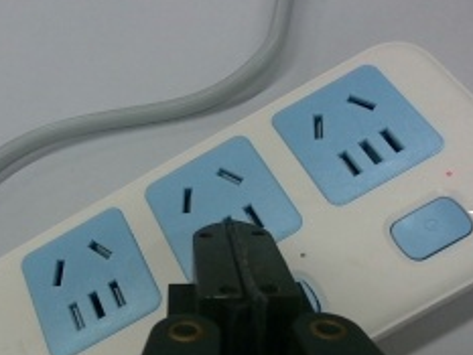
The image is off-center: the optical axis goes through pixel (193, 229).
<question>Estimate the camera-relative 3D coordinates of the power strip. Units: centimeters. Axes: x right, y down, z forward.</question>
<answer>(5.3, -0.9, 11.2)</answer>
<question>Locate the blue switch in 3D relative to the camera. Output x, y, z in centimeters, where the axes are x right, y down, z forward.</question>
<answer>(6.0, -0.1, 10.8)</answer>
